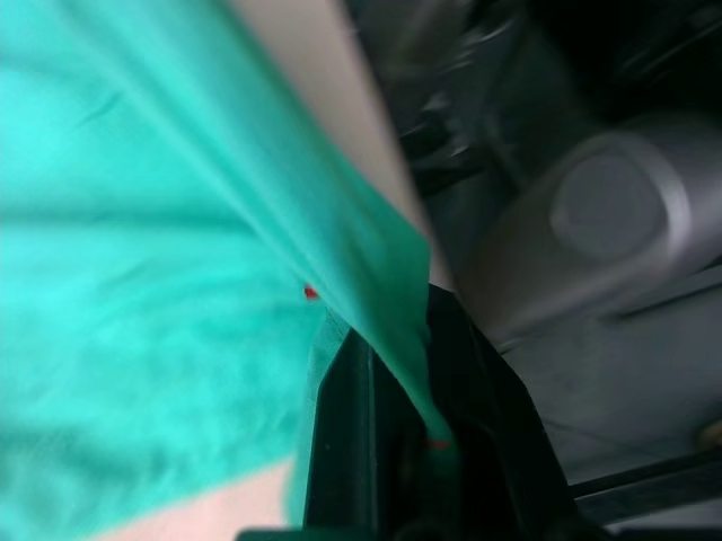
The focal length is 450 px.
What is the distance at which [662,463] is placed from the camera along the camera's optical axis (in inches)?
32.15

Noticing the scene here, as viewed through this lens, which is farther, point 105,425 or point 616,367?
point 616,367

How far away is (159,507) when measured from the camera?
0.475 feet

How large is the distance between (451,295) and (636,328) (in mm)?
933

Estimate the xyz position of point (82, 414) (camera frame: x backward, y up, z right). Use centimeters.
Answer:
(-14.2, -4.6, -8.9)

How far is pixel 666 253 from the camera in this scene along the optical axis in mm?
247

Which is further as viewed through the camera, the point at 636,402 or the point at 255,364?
the point at 636,402

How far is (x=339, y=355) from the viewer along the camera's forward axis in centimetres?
6.7

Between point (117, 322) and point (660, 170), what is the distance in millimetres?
276

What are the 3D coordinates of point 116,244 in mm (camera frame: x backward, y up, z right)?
(-128, 8, -70)

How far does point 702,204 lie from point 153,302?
0.274m

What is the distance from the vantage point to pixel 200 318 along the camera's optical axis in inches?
5.02

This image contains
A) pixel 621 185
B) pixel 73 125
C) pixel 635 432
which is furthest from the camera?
pixel 635 432

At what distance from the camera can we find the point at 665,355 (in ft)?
2.723

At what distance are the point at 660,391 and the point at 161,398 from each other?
958 mm

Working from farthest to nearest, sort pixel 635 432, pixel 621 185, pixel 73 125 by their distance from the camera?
pixel 635 432 → pixel 621 185 → pixel 73 125

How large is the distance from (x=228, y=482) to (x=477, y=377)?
0.361ft

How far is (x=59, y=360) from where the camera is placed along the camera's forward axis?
5.49 inches

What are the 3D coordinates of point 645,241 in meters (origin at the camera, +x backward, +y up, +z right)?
(-0.251, 0.017, 0.166)

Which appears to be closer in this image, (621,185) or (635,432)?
(621,185)

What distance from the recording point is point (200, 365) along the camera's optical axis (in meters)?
0.132

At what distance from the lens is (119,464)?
0.143m

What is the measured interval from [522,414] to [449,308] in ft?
0.061
